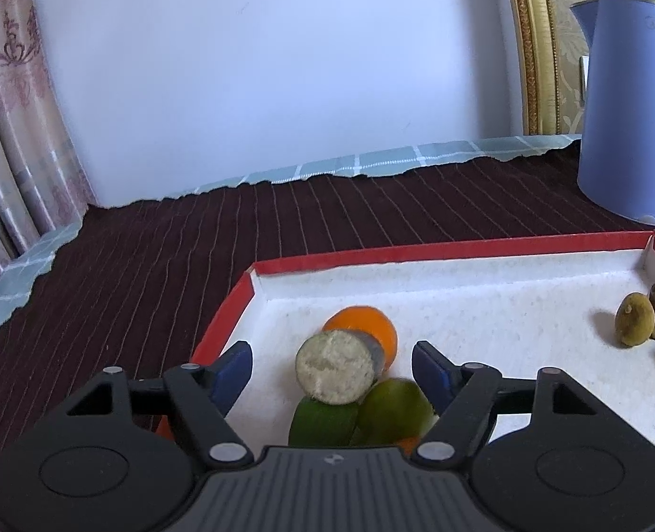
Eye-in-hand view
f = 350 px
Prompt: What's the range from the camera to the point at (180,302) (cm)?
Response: 30.1 cm

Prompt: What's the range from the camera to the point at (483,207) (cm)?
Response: 32.9 cm

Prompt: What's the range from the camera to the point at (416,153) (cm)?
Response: 49.8 cm

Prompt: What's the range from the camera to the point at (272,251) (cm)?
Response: 33.7 cm

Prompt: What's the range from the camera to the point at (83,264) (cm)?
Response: 42.4 cm

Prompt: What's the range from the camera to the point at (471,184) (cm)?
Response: 37.2 cm

